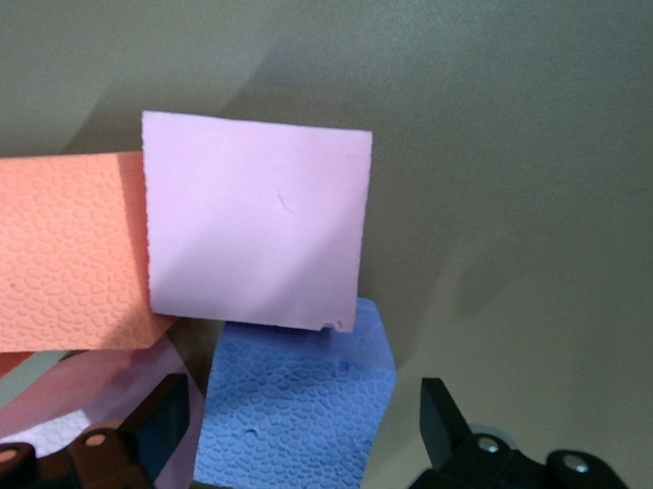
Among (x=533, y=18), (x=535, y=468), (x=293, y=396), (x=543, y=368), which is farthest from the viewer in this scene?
(x=543, y=368)

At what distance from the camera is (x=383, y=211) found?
0.173m

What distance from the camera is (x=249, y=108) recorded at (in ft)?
0.531

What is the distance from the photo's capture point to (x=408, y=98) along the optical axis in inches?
6.30

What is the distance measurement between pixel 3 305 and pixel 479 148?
17.9 cm

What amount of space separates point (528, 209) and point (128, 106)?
0.575ft

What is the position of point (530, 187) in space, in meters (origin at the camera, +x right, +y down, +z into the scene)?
(0.086, -0.026, 0.170)

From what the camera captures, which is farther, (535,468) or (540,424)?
(540,424)

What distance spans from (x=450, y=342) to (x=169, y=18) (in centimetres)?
18.5

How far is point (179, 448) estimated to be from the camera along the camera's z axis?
0.167m

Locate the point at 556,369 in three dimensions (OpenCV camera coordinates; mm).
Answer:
(112, 60, 194)

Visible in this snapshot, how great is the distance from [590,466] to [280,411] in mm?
87

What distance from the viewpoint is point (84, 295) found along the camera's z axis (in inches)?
4.66

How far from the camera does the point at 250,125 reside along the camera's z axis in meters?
0.106

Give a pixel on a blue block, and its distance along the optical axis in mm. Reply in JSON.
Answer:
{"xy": [299, 403], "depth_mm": 130}

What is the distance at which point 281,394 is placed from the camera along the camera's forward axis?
12.9 cm

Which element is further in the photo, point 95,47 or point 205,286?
point 95,47

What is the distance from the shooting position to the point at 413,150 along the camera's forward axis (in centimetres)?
16.6
